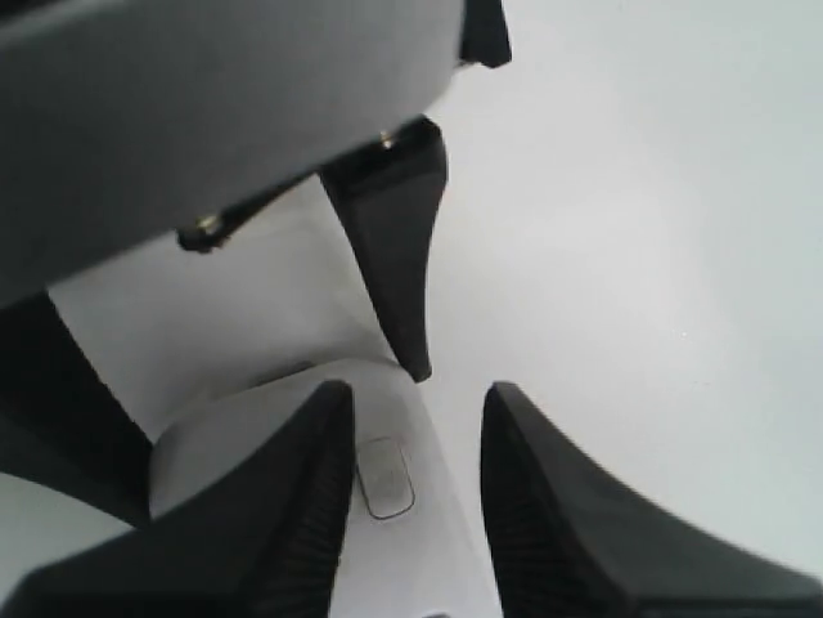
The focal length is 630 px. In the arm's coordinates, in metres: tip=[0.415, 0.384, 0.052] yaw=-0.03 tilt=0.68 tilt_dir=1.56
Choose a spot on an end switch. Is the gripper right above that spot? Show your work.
End switch: pixel (386, 477)
Spot straight below the gripper: (414, 467)
Error right in the image ≈ -0.007 m
Error up in the image ≈ -0.002 m
Image right, in the arm's axes = (cos(yaw), sin(yaw)) = (cos(-0.03), sin(-0.03)) = (1.000, -0.030)
Image up, in the arm's axes = (-sin(yaw), cos(yaw)) = (0.030, 1.000)
Move = error right · image right + error up · image up = -0.007 · (1.000, -0.030) + (-0.002) · (0.030, 1.000) = (-0.007, -0.002) m
New position = tip + move = (0.415, 0.384) + (-0.007, -0.002) = (0.408, 0.382) m
Distance to move = √((-0.007)² + (-0.002)²) = 0.007 m
Lined up (within 0.02 m)? 0.007 < 0.02, so yes
